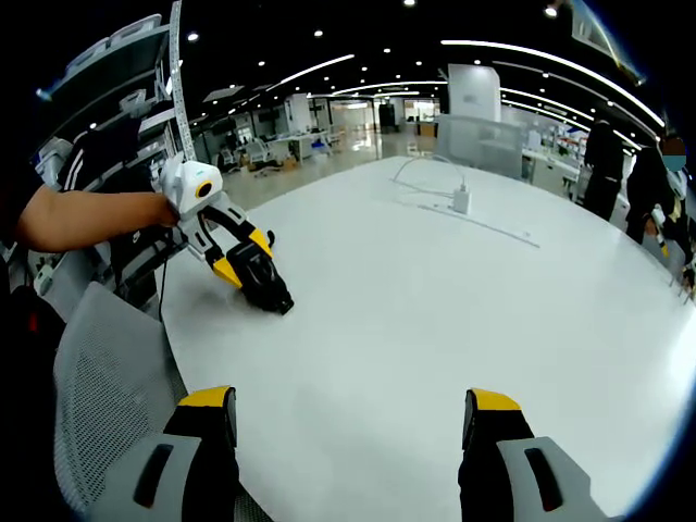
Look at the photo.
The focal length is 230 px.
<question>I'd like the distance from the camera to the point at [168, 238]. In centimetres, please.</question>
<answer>Approximately 85.8 centimetres</answer>
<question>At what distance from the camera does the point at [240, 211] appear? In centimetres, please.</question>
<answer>Approximately 30.3 centimetres</answer>
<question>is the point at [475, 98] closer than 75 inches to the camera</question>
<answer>No</answer>
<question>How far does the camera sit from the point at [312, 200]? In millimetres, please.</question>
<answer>Approximately 596 millimetres</answer>
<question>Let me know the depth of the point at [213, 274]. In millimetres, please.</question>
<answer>Approximately 386 millimetres</answer>
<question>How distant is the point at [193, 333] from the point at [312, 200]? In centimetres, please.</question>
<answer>Approximately 45.1 centimetres</answer>
